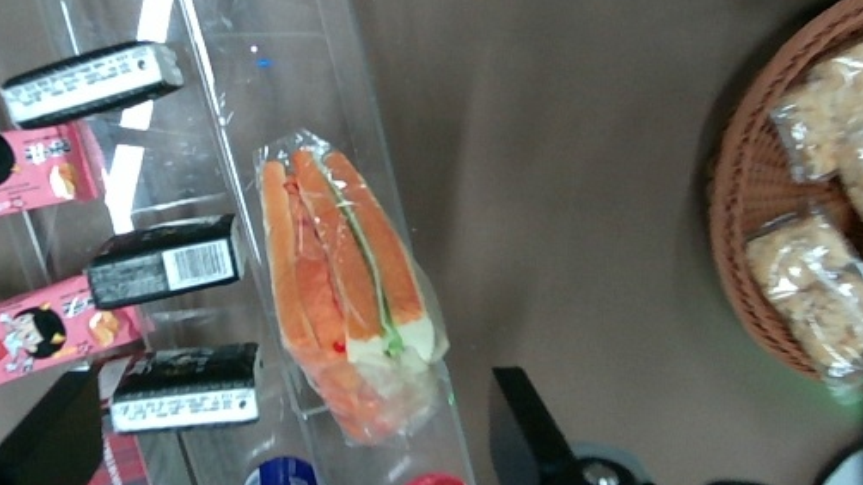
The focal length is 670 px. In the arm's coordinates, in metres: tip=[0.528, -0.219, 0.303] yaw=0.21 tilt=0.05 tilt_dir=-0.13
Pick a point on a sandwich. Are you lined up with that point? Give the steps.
Sandwich: pixel (344, 294)
Going straight down, the gripper lands at: (306, 248)
Error right in the image ≈ 0.014 m
Error up in the image ≈ -0.010 m
Image right, in the arm's axes = (cos(yaw), sin(yaw)) = (cos(0.21), sin(0.21)) = (0.978, 0.208)
Image up, in the arm's axes = (-sin(yaw), cos(yaw)) = (-0.208, 0.978)
Move = error right × image right + error up × image up = 0.014 × (0.978, 0.208) + (-0.010) × (-0.208, 0.978) = (0.016, -0.007) m
New position = tip + move = (0.528, -0.219) + (0.016, -0.007) = (0.544, -0.226) m
Distance to move = √(0.016² + (-0.007)²) = 0.017 m
Lined up (within 0.02 m)? 0.017 < 0.02, so yes
